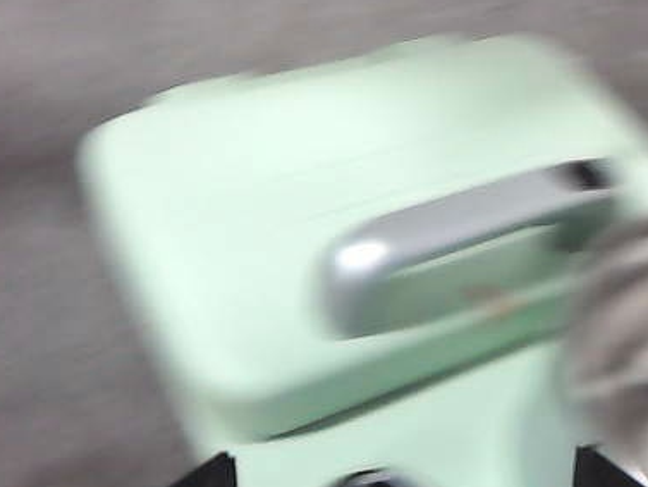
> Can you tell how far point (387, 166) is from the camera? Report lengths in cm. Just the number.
35.1
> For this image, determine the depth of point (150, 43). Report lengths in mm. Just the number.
551
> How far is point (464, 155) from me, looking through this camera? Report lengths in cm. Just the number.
36.1
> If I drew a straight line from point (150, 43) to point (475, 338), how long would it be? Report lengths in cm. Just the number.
34.6
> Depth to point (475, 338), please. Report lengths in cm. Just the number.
30.9
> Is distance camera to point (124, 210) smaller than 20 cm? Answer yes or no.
No
